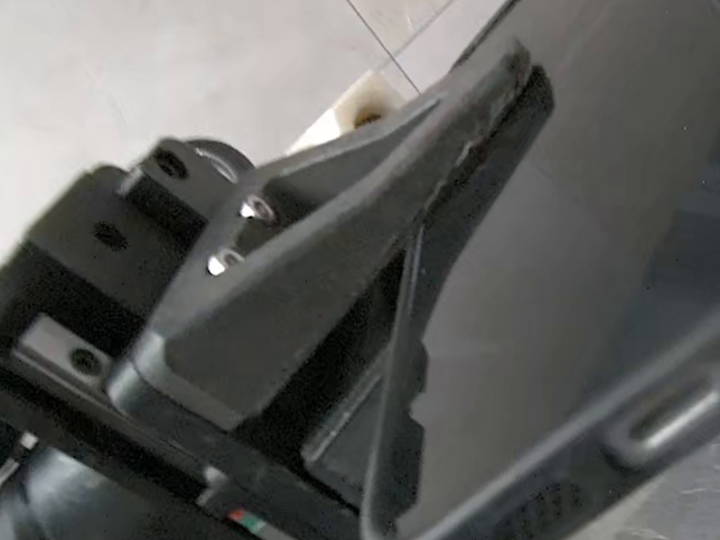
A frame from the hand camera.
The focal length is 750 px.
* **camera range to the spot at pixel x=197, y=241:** 0.181 metres
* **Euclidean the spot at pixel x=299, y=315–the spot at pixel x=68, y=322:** 0.055 metres
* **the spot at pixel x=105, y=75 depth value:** 0.694 metres
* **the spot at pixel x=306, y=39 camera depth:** 0.710 metres
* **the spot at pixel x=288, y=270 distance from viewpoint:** 0.135 metres
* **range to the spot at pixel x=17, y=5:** 0.691 metres
